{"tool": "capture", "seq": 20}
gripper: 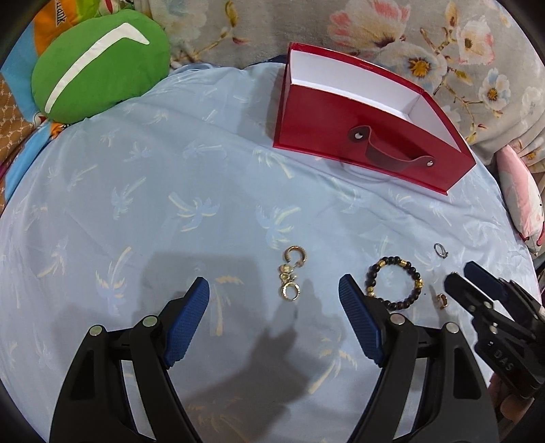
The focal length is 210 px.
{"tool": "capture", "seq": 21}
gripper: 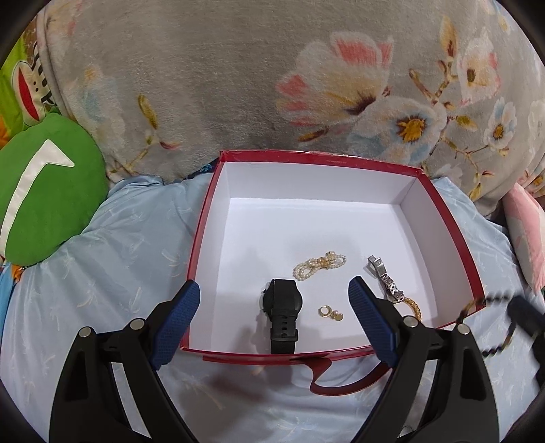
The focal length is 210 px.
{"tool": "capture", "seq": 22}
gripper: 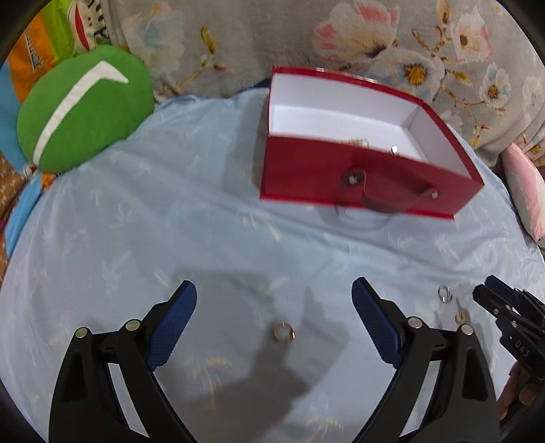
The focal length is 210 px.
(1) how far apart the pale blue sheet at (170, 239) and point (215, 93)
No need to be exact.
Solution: 392 millimeters
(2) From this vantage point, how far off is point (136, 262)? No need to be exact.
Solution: 179 millimeters
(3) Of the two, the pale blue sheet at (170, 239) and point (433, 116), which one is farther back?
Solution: Point (433, 116)
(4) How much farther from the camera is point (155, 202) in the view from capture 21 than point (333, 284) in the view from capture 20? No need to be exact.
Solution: 162 millimeters
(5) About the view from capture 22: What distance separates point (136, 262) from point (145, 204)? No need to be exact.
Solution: 81 millimeters
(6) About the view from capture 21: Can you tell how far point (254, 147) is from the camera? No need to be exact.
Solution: 364 millimeters
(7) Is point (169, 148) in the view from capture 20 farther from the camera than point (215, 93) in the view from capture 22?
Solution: No
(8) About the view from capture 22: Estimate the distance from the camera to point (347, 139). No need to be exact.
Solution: 325 millimeters
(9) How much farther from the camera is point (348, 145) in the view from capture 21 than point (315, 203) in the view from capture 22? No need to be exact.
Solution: 110 millimeters
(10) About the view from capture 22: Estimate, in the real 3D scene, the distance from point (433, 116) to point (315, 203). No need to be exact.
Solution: 332 millimeters
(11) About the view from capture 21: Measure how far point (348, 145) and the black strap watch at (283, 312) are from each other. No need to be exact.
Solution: 315 millimeters
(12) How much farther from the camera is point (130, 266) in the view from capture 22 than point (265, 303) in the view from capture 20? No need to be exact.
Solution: 30 millimeters
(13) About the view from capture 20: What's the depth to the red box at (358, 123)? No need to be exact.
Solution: 213 millimeters
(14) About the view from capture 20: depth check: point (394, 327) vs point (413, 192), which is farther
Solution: Point (413, 192)
